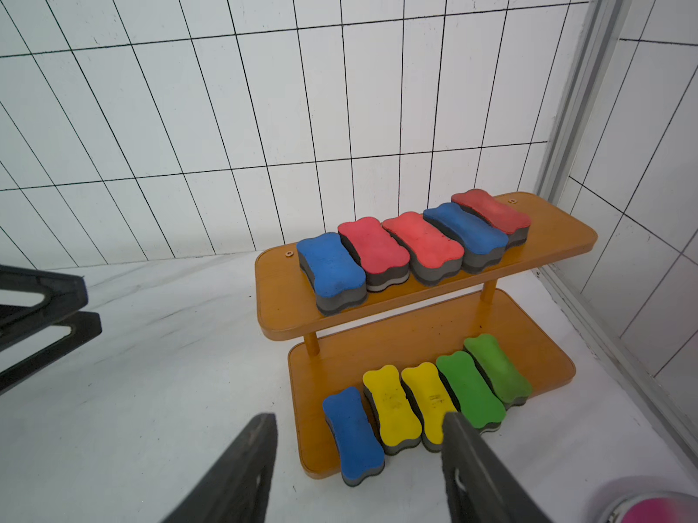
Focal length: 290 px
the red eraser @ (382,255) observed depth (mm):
228
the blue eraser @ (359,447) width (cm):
3.3
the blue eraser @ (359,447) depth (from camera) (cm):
25.1
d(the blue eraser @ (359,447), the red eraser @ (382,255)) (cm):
15.6
